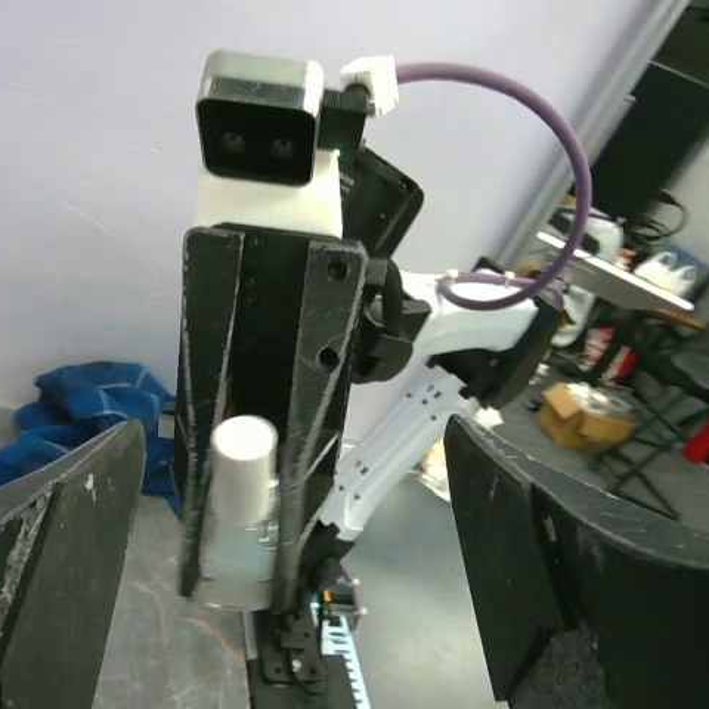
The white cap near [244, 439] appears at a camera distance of 15.4 centimetres.
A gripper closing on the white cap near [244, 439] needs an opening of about 1.7 centimetres.
